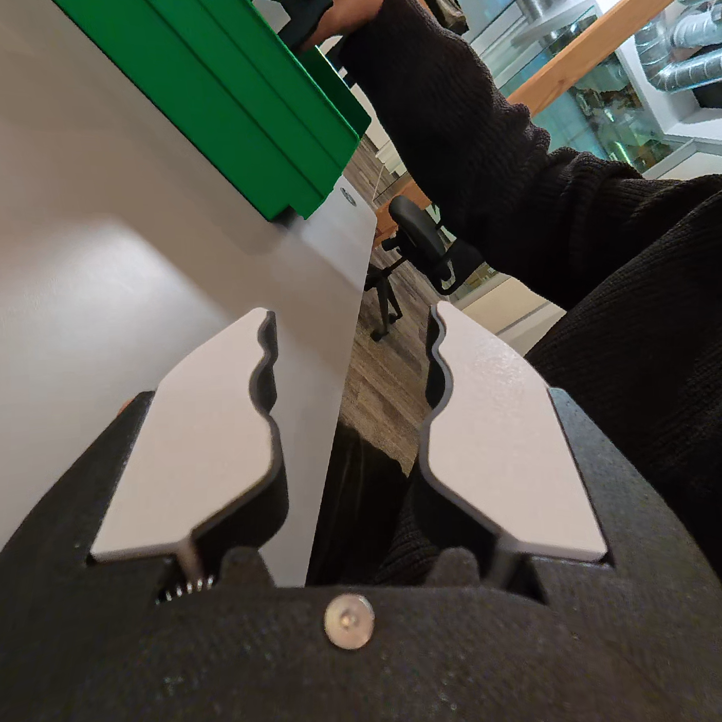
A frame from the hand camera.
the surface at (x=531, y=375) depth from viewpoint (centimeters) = 9
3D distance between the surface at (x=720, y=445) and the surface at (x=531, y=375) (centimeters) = 22
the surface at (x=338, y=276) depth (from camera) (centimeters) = 40
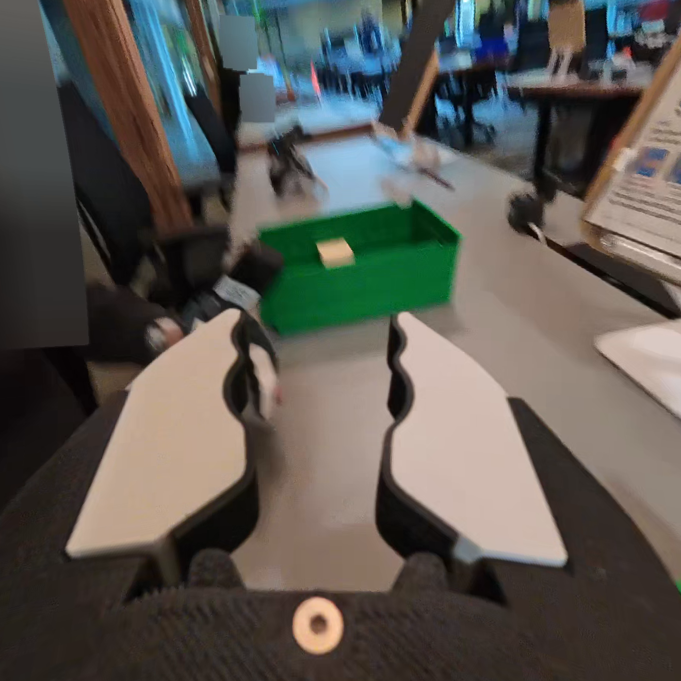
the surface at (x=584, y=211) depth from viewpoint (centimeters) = 46
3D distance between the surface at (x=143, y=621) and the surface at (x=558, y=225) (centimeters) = 92
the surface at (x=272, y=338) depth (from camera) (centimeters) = 61
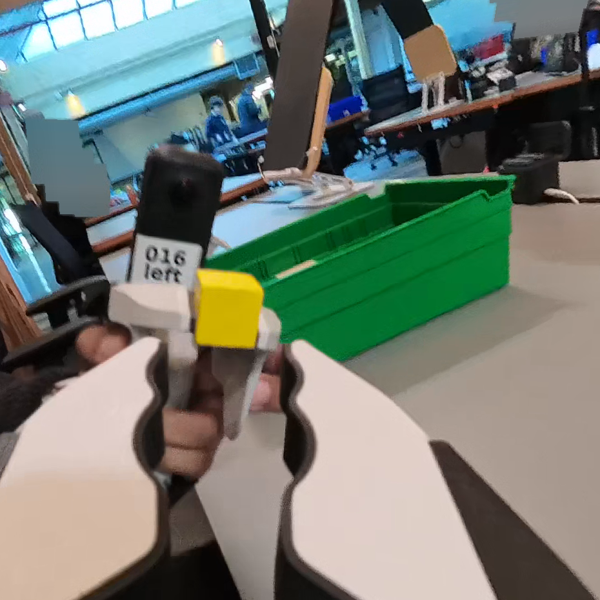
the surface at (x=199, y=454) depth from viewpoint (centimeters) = 25
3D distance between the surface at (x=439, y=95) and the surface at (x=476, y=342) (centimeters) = 279
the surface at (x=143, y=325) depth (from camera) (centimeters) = 18
